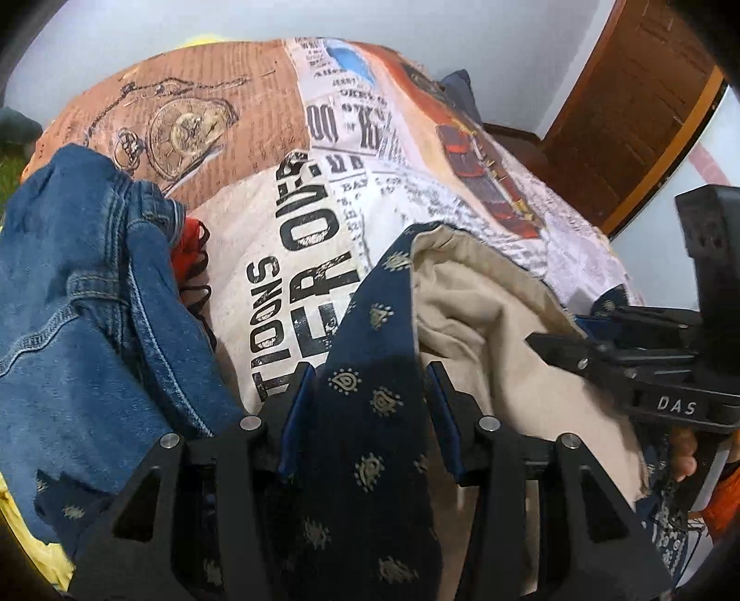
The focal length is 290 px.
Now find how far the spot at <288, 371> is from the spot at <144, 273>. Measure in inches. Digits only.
3.5
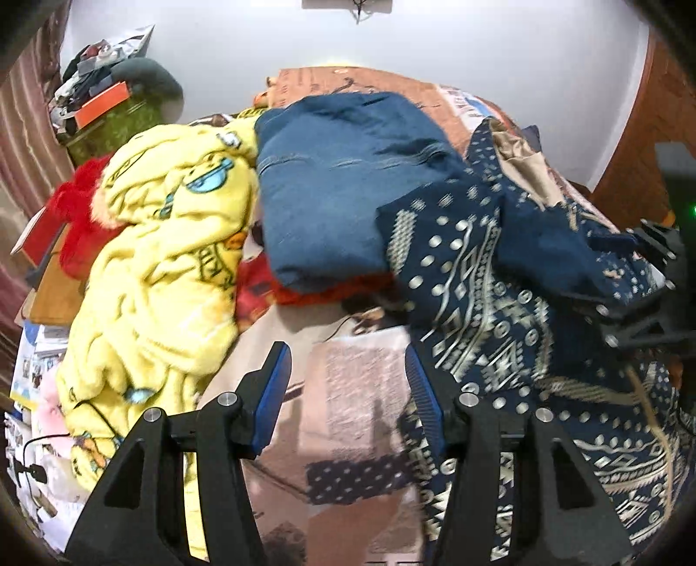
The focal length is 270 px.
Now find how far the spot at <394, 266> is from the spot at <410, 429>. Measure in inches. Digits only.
4.9
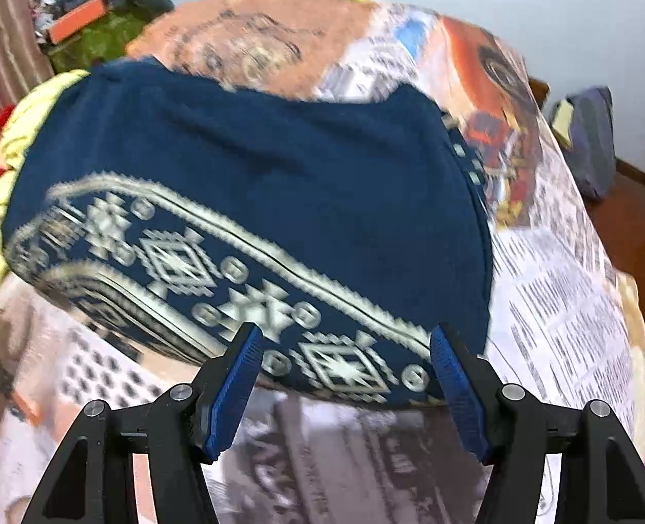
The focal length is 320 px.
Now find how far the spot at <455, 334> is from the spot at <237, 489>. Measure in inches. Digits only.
5.1
